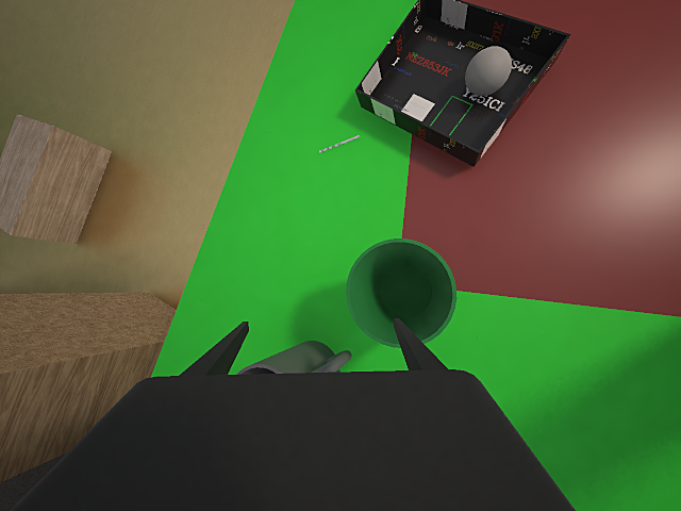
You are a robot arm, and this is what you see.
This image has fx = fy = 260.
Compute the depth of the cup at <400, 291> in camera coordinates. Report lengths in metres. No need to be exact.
Around 0.29 m.
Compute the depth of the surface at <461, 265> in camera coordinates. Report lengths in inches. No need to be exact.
Around 11 in.
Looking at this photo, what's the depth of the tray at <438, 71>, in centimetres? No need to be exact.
Around 31 cm.
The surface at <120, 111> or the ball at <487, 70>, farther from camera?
The surface at <120, 111>.
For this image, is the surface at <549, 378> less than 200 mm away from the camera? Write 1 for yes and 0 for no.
0
